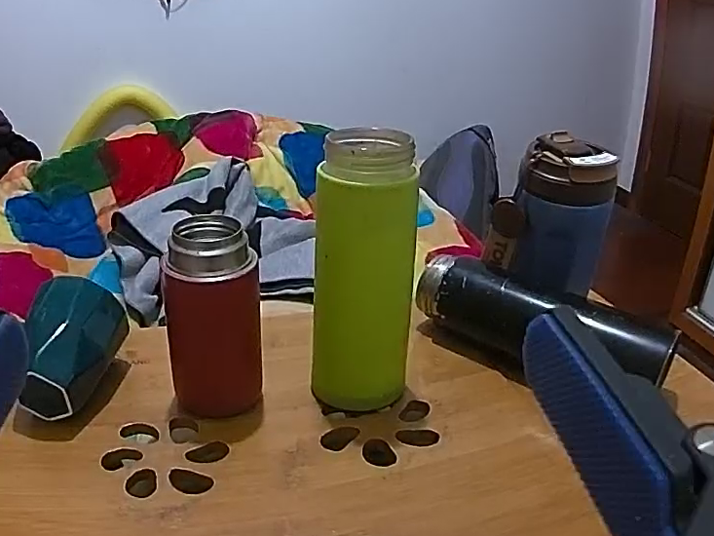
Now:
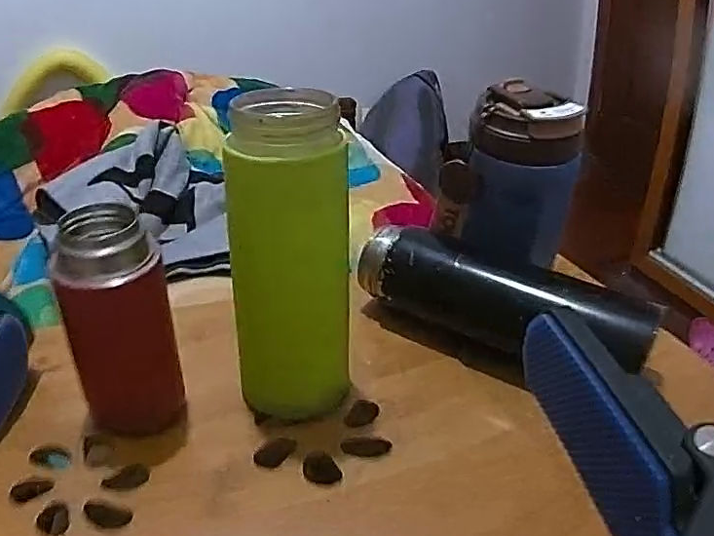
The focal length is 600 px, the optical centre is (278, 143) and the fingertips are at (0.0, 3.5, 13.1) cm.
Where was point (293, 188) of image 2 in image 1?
[374, 211]
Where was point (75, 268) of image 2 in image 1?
[185, 266]
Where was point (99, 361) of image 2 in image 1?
[192, 351]
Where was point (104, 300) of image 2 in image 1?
[208, 295]
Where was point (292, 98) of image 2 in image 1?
[372, 137]
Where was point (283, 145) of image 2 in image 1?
[369, 173]
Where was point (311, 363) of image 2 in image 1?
[375, 365]
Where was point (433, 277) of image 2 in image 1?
[483, 299]
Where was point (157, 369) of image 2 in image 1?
[243, 362]
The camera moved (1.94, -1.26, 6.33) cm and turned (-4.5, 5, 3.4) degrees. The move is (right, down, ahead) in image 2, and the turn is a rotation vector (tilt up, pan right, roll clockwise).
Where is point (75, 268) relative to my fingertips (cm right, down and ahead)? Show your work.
Same point in image 1: (185, 266)
Lens distortion: too large to triangulate
Estimated depth: about 27.8 cm
Right of the camera: about -10.0 cm
Down from the camera: about 6.1 cm
Offset = (right, down, depth) - fingertips = (-10.0, 6.1, 27.8) - (0.0, 3.5, 13.1) = (-10.0, 2.6, 14.7) cm
Between the fingers? no
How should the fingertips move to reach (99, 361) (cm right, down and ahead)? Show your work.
Same point in image 1: (192, 351)
Lens distortion: too large to triangulate
Estimated depth: about 29.2 cm
Right of the camera: about -9.4 cm
Down from the camera: about 11.5 cm
Offset = (right, down, depth) - fingertips = (-9.4, 11.5, 29.2) - (0.0, 3.5, 13.1) = (-9.4, 8.0, 16.1) cm
Between the fingers? no
